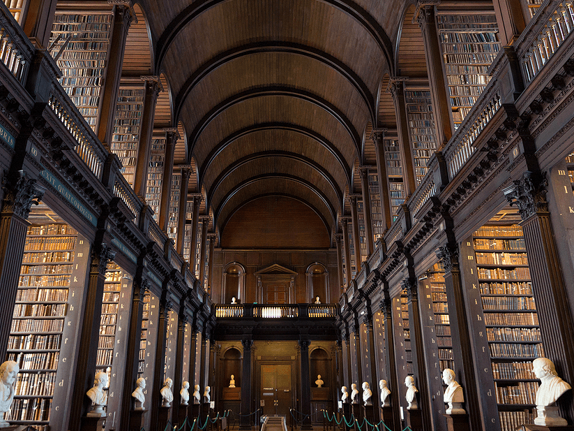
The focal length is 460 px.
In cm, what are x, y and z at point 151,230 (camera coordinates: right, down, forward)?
(-300, 34, 1011)

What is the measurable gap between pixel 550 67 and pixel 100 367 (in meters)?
8.53

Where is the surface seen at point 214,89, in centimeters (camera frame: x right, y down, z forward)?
(-239, -415, 1506)

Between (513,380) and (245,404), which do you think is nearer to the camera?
(513,380)

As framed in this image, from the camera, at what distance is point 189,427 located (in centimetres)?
1361

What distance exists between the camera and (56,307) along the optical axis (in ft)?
23.2

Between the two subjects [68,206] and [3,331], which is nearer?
[3,331]

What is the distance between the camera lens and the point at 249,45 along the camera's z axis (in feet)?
45.9

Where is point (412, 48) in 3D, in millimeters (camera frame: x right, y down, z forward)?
(2847, -3787, 10562)

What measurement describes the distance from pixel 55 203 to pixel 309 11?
9575mm

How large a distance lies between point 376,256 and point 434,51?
18.7 ft

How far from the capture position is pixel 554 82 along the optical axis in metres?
4.49

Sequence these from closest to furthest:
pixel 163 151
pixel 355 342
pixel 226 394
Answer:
pixel 163 151 → pixel 355 342 → pixel 226 394

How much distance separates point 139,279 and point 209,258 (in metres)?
12.8

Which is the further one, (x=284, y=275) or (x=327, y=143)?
(x=284, y=275)

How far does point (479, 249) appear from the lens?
7.28m

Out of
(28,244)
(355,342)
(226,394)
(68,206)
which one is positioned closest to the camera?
(68,206)

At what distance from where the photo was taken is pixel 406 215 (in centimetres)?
952

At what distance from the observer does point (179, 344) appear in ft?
41.6

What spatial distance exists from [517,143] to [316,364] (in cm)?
1751

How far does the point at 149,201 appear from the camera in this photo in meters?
10.9

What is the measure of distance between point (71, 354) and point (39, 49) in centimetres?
408

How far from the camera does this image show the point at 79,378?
641 cm
